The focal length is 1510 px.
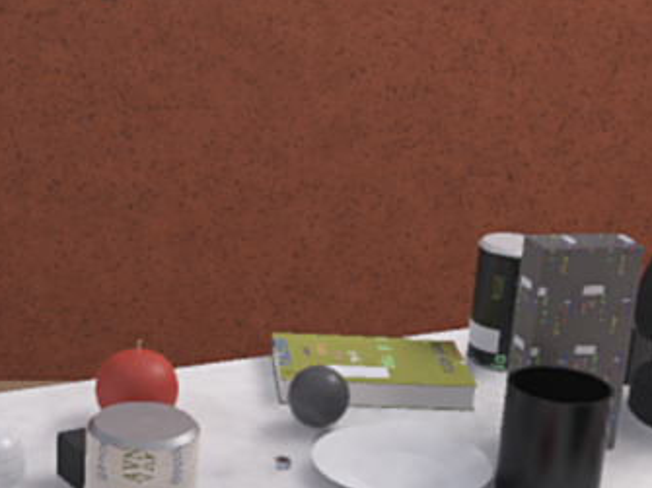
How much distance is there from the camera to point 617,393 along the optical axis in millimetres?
1268

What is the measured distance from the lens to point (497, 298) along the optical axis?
142.4 cm

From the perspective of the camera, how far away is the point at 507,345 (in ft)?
4.70

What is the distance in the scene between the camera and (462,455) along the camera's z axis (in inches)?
47.97

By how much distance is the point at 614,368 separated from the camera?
126.0 cm
